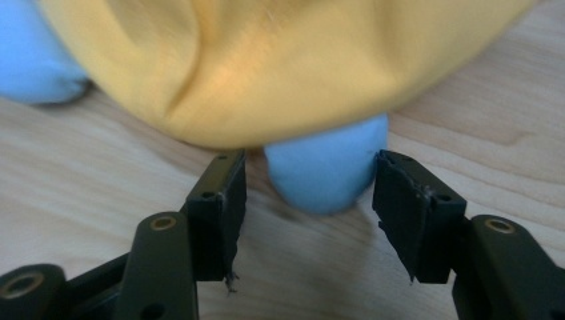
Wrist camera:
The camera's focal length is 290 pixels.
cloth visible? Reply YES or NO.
YES.

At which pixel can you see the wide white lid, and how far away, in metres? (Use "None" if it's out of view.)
None

